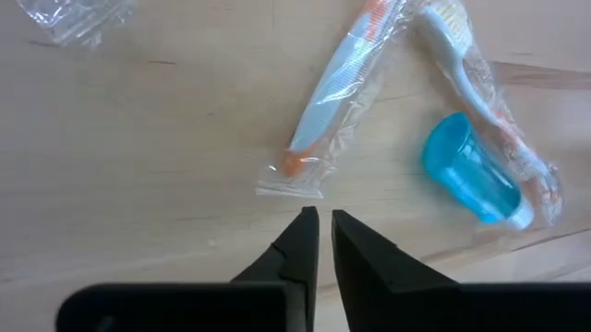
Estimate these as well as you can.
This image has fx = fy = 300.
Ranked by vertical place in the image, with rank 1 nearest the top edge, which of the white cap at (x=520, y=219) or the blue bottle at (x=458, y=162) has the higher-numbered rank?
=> the white cap
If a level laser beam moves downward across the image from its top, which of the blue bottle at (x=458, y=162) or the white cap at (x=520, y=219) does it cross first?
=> the blue bottle
